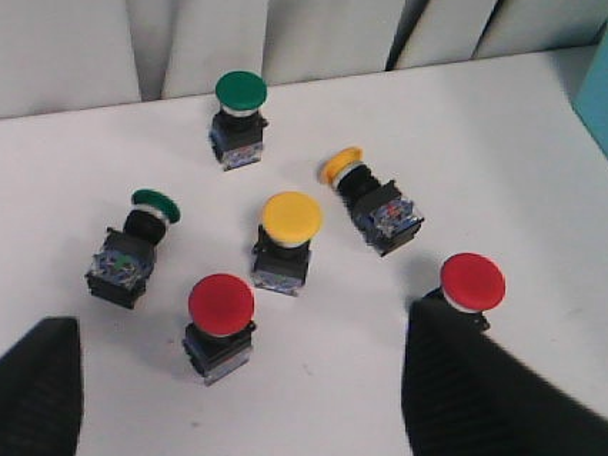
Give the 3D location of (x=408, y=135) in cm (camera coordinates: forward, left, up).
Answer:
(58.7, -8.8, 7.8)

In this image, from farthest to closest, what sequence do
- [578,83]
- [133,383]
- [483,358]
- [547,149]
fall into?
[578,83]
[547,149]
[133,383]
[483,358]

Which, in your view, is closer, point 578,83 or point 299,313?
point 299,313

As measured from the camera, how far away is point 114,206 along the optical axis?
515 mm

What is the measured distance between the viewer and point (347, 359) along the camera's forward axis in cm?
47.3

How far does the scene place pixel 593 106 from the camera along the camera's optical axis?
0.595 m

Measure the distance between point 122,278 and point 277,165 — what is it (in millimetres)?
163

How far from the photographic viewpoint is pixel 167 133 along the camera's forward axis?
0.560 m

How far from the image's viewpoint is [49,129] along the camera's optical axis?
1.796 ft

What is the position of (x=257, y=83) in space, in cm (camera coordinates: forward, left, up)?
(50.1, 3.4, 10.5)

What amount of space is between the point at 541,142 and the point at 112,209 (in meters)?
0.356

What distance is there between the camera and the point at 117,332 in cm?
46.3

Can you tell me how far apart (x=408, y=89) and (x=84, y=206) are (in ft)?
0.970

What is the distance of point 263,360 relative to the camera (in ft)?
1.528

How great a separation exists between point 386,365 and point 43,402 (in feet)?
1.298

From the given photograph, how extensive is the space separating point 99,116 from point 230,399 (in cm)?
25.8

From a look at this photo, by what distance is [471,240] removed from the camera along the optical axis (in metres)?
0.535

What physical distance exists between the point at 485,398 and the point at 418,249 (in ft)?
1.444

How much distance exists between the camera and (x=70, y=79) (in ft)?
1.755

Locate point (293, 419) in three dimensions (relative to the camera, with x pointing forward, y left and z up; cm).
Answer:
(44.7, 0.7, -11.8)

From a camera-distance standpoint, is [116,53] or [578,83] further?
[578,83]

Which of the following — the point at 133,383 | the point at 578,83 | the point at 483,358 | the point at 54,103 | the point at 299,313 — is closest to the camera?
the point at 483,358

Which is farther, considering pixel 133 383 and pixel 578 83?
pixel 578 83
